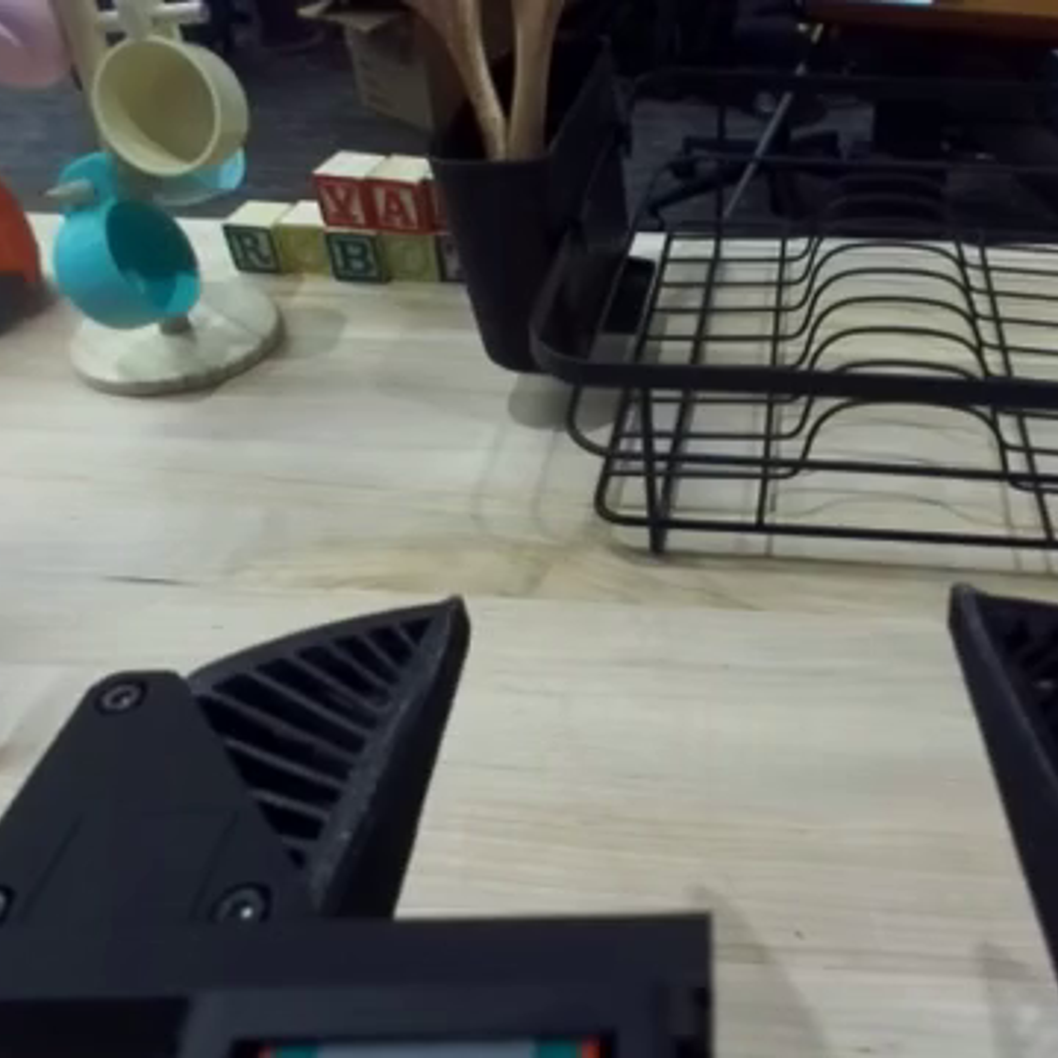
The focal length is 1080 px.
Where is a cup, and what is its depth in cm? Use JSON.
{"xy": [168, 101], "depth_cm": 46.3}
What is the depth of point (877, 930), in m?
0.30
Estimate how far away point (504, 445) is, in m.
0.48
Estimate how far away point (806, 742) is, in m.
0.36
